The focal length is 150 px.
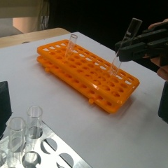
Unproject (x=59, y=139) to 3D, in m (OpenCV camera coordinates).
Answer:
(-0.028, 0.064, 0.173)

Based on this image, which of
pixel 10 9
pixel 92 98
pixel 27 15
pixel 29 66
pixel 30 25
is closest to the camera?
pixel 92 98

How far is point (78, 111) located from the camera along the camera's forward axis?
31.4 cm

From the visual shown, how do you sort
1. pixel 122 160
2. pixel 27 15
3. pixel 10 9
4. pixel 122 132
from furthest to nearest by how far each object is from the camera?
1. pixel 27 15
2. pixel 10 9
3. pixel 122 132
4. pixel 122 160

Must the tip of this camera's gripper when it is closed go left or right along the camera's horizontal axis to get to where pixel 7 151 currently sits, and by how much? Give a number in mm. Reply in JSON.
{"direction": "left", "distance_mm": 75}

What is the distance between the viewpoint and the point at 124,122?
0.33 m

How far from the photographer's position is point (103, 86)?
0.33 metres

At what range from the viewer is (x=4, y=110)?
0.260ft

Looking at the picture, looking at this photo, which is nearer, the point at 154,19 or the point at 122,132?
the point at 122,132

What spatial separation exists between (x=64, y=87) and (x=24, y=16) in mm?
1644

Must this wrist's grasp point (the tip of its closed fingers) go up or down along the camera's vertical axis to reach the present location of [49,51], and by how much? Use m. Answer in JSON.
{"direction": "up", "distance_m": 0.084}

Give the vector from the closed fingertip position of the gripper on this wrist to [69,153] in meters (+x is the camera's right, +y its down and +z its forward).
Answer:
(-0.014, 0.073, 0.051)

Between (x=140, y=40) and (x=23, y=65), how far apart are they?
27.9 cm

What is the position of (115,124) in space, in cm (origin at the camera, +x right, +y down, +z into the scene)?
(6.2, 8.2, 31.4)

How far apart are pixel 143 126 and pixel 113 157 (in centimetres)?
11.1

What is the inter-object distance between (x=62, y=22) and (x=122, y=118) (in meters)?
1.33

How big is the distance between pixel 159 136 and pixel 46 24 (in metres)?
1.54

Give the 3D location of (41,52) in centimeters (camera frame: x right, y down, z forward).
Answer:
(-10.7, -7.7, 36.7)

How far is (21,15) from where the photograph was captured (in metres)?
1.63

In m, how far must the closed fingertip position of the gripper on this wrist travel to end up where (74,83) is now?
0.24

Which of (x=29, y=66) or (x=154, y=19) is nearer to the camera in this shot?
(x=29, y=66)

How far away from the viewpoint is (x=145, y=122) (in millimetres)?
341

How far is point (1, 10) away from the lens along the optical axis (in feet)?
4.72

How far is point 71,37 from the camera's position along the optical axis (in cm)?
31.3

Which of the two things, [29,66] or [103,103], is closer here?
[103,103]

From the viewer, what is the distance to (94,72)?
1.168 ft

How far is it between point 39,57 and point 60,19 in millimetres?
1196
